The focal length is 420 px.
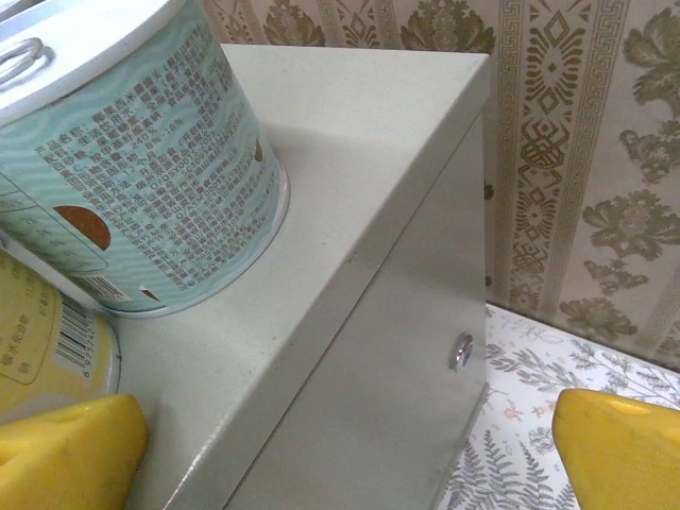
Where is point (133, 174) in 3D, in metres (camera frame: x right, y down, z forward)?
(-0.044, -0.017, 0.087)

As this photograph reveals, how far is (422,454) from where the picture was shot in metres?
0.260

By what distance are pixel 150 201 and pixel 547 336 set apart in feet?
1.438

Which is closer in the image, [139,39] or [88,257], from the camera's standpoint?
[139,39]

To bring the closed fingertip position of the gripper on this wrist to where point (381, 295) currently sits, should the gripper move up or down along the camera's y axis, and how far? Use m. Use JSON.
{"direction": "up", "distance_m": 0.022}

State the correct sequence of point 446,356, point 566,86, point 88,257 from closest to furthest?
point 88,257, point 446,356, point 566,86

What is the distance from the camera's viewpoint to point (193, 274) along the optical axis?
109 mm

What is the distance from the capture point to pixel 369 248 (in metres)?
0.121

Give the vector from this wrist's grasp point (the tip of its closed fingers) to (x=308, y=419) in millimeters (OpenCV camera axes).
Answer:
(-11, 13, 28)

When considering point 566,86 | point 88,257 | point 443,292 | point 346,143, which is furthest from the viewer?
point 566,86

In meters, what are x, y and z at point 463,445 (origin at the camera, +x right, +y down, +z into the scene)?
(0.114, 0.181, 0.390)

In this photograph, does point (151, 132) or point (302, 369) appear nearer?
point (151, 132)

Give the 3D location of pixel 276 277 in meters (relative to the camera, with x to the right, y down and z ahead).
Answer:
(-0.018, 0.006, 0.115)

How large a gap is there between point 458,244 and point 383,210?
0.086m

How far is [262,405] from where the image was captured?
0.328 feet

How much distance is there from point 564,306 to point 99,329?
430 mm

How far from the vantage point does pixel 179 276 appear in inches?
4.23

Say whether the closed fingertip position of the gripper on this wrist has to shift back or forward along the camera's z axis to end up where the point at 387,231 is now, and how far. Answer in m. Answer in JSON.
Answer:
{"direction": "forward", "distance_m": 0.034}

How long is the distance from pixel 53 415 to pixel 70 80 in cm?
6.2

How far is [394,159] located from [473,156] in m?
0.062

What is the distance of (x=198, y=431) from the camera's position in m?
0.093

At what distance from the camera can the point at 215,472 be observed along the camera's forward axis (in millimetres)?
92

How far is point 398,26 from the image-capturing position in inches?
11.60

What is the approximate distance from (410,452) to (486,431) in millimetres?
197

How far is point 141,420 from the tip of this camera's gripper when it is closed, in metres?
0.047

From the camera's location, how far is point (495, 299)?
483 mm

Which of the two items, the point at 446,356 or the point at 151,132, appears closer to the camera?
the point at 151,132
